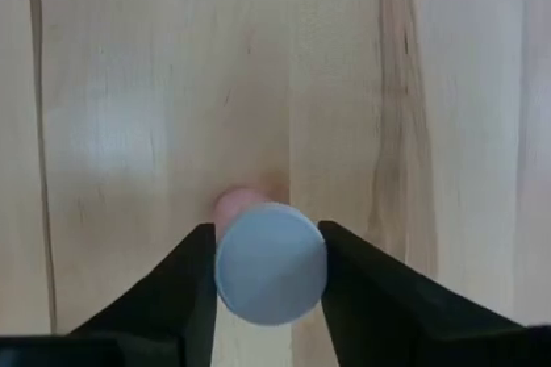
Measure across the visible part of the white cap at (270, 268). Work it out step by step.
Physical span: about 2.5 cm
Opposite edges: (270, 203), (270, 324)
Span in pixels = 324 - 203 = 121 px
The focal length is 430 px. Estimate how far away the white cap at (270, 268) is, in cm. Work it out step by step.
Distance = focal length * physical span / span in pixels = 430 * 2.5 / 121 = 8.9 cm
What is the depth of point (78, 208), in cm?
15.3
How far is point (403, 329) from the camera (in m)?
0.063
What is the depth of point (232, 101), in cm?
15.5
